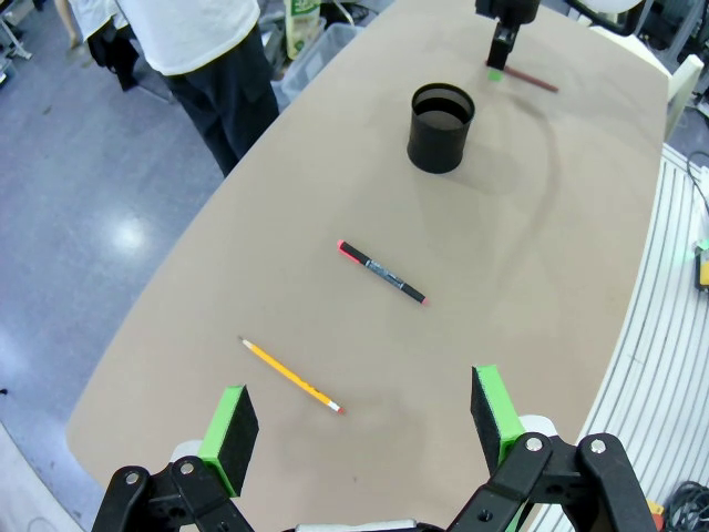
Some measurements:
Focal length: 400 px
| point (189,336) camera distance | 501 mm. |
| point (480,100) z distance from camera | 598 mm. |
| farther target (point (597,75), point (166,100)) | Point (166,100). |
